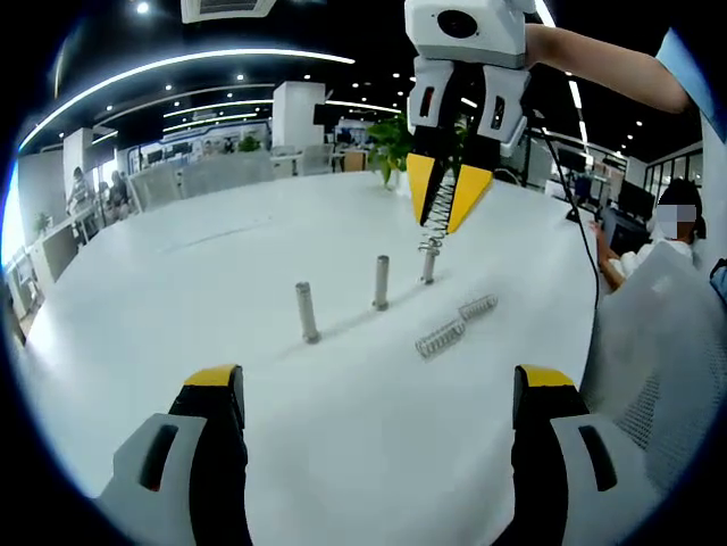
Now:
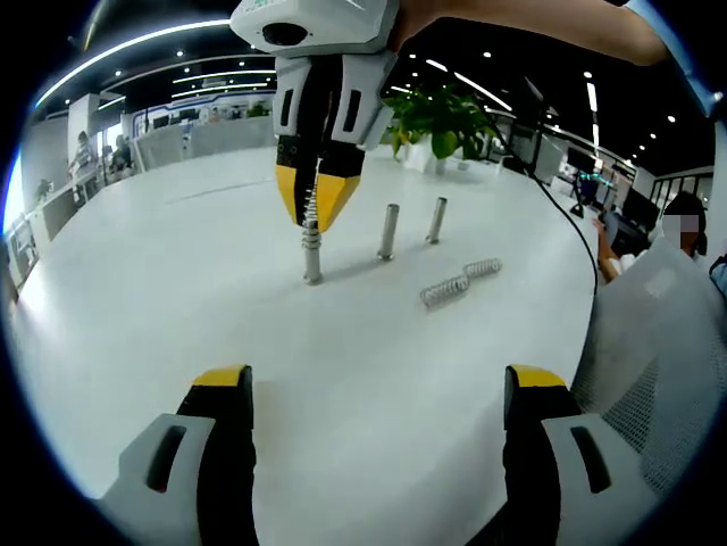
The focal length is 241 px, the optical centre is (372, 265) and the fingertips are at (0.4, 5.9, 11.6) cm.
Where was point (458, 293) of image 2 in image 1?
[455, 337]
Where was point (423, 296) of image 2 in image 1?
[419, 348]
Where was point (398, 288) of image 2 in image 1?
[395, 338]
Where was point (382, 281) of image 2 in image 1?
[379, 332]
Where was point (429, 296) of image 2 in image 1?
[425, 347]
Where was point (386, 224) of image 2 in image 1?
[378, 275]
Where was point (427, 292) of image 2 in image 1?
[423, 344]
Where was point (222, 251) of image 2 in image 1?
[223, 308]
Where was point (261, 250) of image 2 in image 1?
[260, 306]
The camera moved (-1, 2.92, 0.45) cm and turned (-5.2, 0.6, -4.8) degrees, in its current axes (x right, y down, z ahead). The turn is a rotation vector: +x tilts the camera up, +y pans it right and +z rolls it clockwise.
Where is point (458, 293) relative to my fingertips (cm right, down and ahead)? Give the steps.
Same point in image 1: (455, 337)
Lens distortion: too large to triangulate
Depth by eye ≈ 22.2 cm
Right of the camera ≈ 8.3 cm
Down from the camera ≈ 2.7 cm
Offset = (right, down, depth) - fingertips = (8.3, 2.7, 22.2) - (0.4, 5.9, 11.6) = (7.9, -3.2, 10.6) cm
Would the fingertips close on that exact spot? no
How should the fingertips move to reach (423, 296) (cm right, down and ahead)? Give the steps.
Same point in image 1: (419, 348)
Lens distortion: too large to triangulate
Depth by eye ≈ 20.4 cm
Right of the camera = (x - centre x) * depth / focal length = (423 - 372) * 20.4 / 241 = 4.3 cm
Down from the camera = (y - centre y) * depth / focal length = (296 - 265) * 20.4 / 241 = 2.6 cm
Offset = (right, down, depth) - fingertips = (4.3, 2.6, 20.4) - (0.4, 5.9, 11.6) = (3.9, -3.3, 8.8) cm
Would the fingertips close on that exact spot? no
